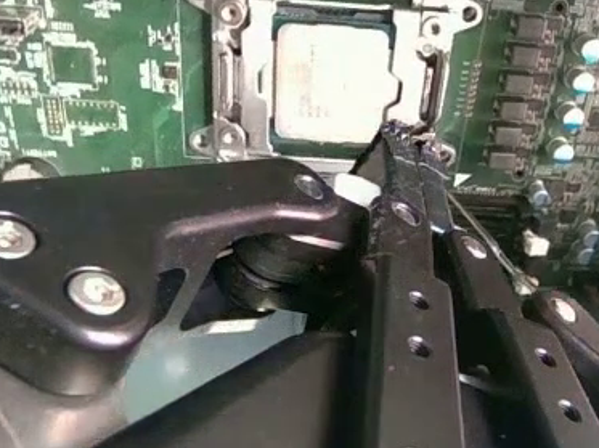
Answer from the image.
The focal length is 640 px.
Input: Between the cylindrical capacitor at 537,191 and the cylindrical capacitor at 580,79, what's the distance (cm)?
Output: 4.8
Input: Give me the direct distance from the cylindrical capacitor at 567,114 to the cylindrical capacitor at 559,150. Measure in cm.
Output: 1.5
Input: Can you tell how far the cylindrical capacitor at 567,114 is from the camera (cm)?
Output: 23.6
